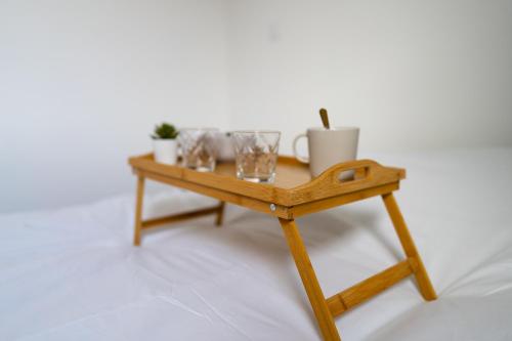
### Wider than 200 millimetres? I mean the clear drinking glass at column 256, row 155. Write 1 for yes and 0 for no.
0

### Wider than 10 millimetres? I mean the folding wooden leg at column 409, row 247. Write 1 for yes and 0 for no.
1

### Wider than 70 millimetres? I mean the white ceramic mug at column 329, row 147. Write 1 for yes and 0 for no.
1

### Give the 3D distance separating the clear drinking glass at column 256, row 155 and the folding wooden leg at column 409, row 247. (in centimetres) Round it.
About 33 centimetres apart.

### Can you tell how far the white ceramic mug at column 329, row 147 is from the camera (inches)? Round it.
Around 34 inches.

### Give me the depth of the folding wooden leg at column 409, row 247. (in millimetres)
Estimated at 887 millimetres.

